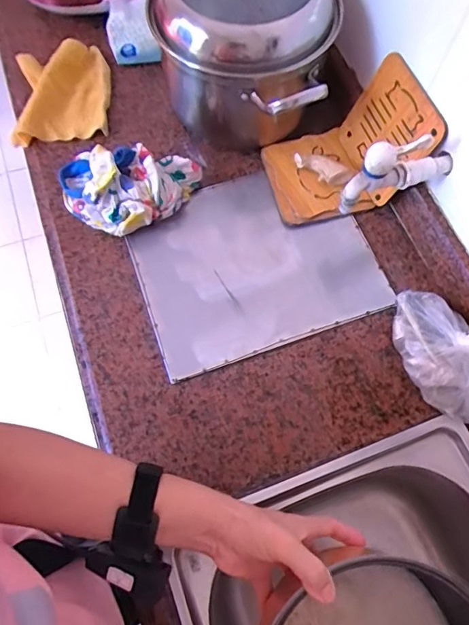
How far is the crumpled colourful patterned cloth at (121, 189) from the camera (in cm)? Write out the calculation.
Opposite edges: (58, 179), (202, 179)
Physical size ~ 19.3 cm
Size in the image = 202 - 58 = 144 px
Focal length ~ 460 px
Distance from the camera = focal length * physical size / size in the image = 460 * 19.3 / 144 = 61.7 cm
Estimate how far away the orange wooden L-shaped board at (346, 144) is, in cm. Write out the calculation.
Opposite edges: (279, 213), (431, 99)
Physical size ~ 25.1 cm
Size in the image = sqrt((431 - 279)**2 + (213 - 99)**2) = 190 px
Distance from the camera = focal length * physical size / size in the image = 460 * 25.1 / 190 = 60.8 cm
